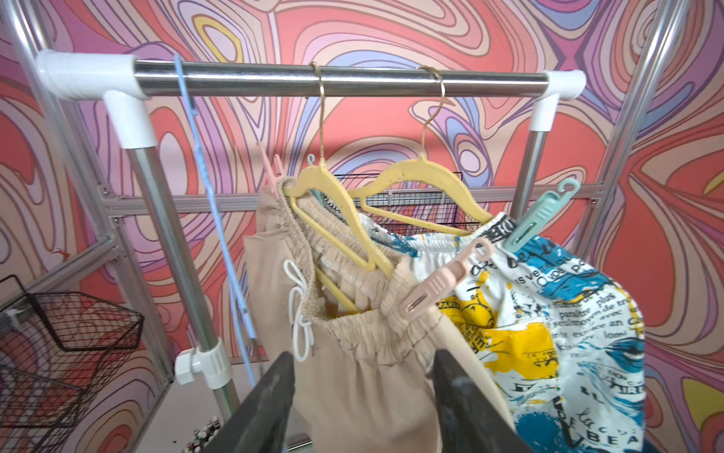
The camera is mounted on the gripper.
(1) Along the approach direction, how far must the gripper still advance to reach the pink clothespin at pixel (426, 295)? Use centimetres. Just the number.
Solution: 6.3
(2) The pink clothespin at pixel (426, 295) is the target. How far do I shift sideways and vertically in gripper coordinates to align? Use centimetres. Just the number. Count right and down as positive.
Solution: 4.0, 2.4
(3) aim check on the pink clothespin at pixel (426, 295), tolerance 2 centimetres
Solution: no
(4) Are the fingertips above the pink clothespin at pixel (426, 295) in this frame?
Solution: no
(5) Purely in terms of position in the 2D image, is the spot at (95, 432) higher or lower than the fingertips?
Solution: lower
